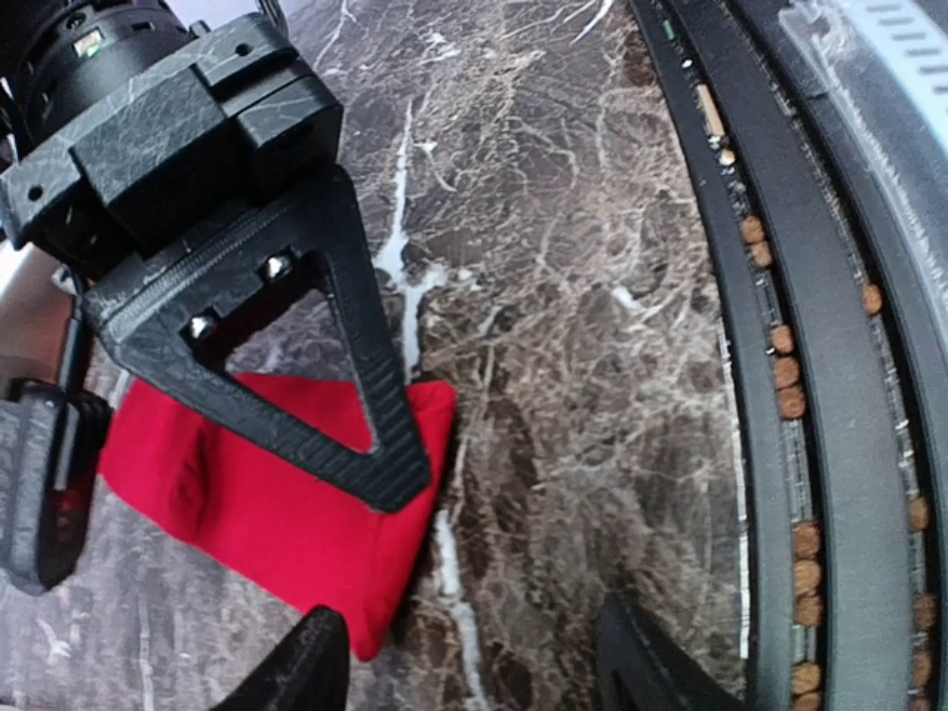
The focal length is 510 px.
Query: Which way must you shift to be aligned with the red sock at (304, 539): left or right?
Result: Left
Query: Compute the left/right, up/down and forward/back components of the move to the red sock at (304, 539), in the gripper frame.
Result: 5.4 centimetres left, 3.4 centimetres down, 5.6 centimetres forward
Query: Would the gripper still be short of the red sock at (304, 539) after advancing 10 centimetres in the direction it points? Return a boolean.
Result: False
